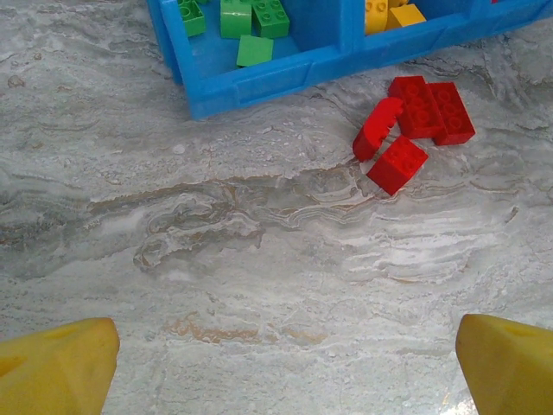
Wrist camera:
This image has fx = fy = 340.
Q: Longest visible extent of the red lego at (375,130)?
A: In the real world, the longest dimension of the red lego at (375,130) is about 6.7 centimetres.
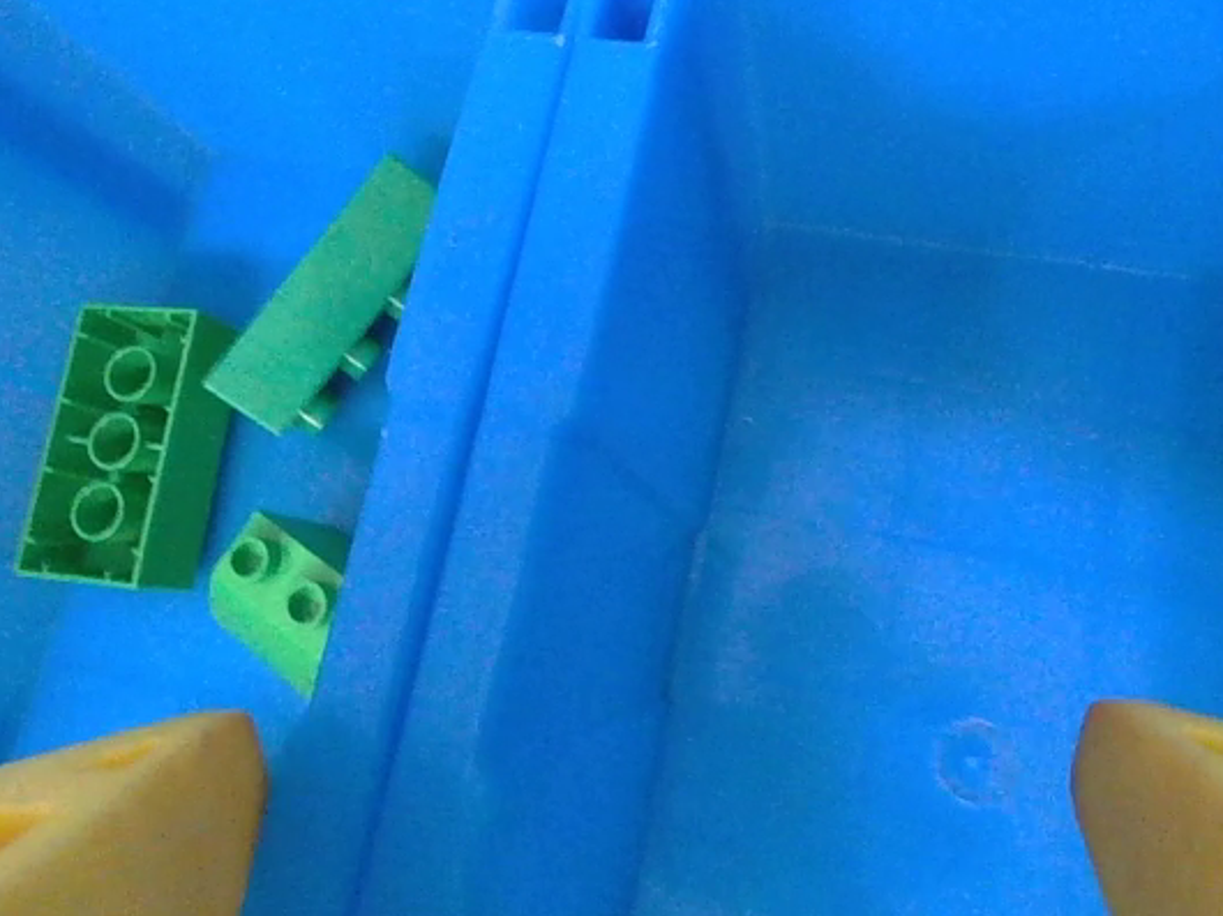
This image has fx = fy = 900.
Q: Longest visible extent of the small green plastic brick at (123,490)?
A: In the real world, the longest dimension of the small green plastic brick at (123,490) is about 6.3 centimetres.
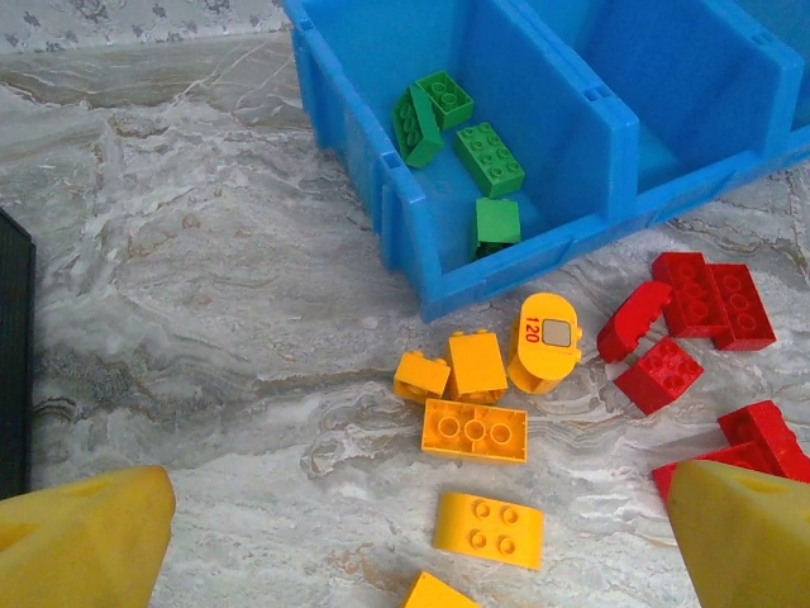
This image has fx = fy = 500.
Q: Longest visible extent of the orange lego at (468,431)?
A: In the real world, the longest dimension of the orange lego at (468,431) is about 6.4 centimetres.
